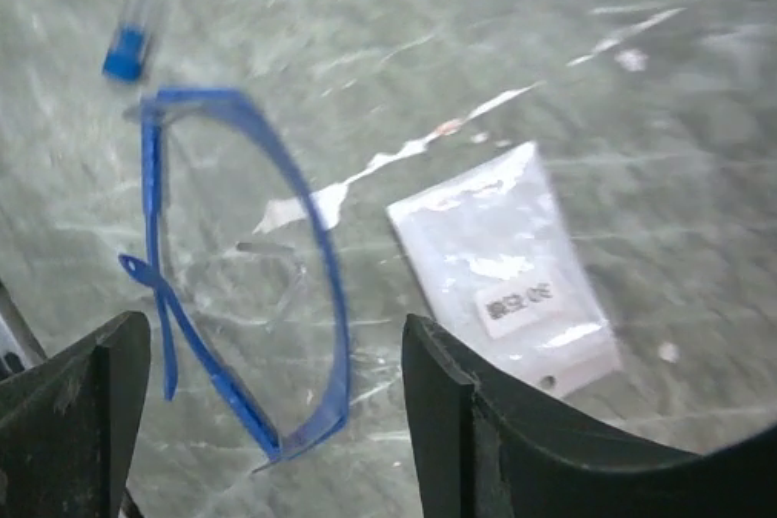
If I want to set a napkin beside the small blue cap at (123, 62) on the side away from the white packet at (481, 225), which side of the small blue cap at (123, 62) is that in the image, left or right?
Left
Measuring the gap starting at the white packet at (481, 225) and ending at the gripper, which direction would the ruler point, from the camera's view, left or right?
Left
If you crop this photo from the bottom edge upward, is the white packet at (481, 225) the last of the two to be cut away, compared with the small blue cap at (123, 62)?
No
